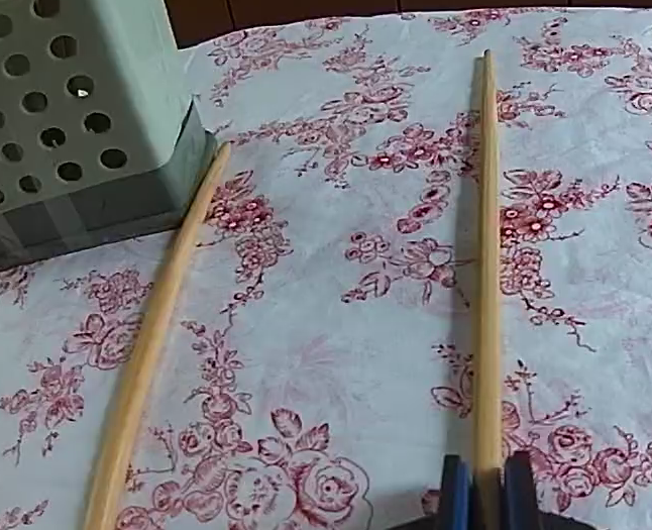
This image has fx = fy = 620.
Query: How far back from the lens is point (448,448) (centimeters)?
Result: Approx. 13.2 cm.
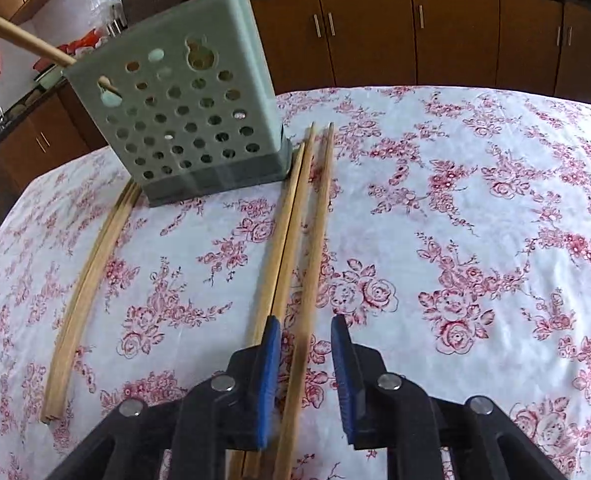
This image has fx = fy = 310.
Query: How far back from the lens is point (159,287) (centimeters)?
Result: Approx. 18.4 cm.
